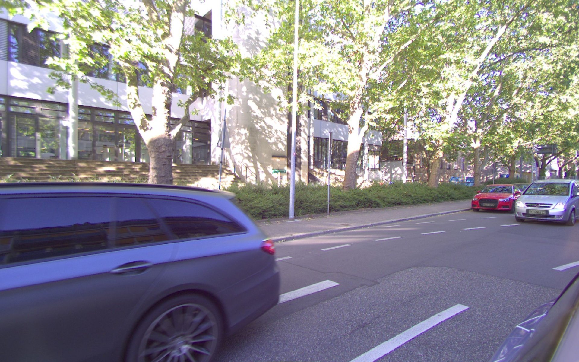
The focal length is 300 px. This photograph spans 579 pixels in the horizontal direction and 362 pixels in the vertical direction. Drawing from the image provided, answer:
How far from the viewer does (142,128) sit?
856 centimetres

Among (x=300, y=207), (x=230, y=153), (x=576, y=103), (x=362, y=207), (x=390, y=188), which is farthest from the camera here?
(x=576, y=103)

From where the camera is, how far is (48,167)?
12.7 meters

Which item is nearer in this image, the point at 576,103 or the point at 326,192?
the point at 326,192

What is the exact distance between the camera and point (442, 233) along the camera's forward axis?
8.58m

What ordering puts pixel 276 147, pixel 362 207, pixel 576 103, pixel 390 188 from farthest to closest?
pixel 576 103 → pixel 276 147 → pixel 390 188 → pixel 362 207

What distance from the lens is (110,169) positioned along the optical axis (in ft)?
46.6

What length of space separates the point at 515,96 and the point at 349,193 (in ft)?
79.4

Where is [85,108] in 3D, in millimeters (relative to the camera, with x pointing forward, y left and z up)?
(21291, 14251, 4704)

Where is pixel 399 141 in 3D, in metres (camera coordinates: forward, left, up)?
(49.92, -19.01, 5.83)

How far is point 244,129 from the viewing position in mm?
19074

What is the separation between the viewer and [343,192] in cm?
1367

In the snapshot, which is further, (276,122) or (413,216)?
(276,122)

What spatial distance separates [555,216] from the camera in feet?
34.0

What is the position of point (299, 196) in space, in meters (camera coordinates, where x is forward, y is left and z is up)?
(11.91, -0.57, -0.71)

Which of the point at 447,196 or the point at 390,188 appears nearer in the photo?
the point at 390,188

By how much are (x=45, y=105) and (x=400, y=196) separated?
2333 centimetres

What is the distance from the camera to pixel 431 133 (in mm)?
17481

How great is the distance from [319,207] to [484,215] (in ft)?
24.2

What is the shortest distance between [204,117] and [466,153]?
4574 centimetres

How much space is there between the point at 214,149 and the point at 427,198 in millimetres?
13889

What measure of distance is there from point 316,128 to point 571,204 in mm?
21377

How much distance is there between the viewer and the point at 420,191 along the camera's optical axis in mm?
17805
